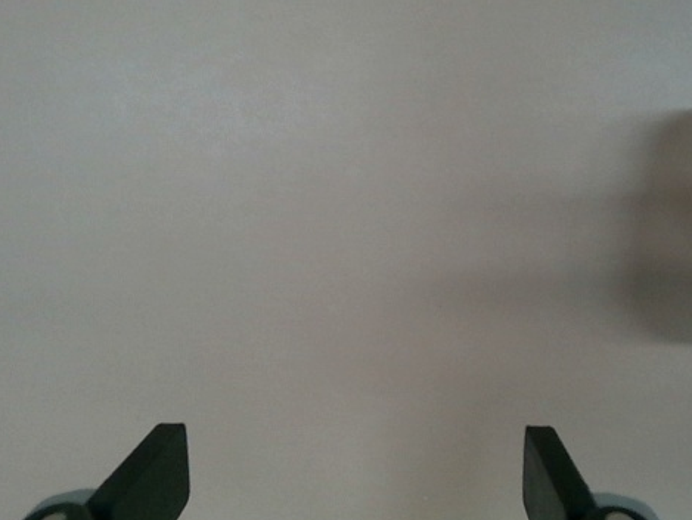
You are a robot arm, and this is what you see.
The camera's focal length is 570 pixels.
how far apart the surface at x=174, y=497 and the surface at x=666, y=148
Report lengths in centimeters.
60.8
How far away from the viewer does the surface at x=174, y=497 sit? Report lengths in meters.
0.150
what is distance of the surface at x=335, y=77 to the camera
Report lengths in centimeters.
60.0
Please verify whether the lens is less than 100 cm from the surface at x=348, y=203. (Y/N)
Y.
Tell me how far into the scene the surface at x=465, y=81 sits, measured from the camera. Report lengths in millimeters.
589
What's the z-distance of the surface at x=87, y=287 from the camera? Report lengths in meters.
0.672
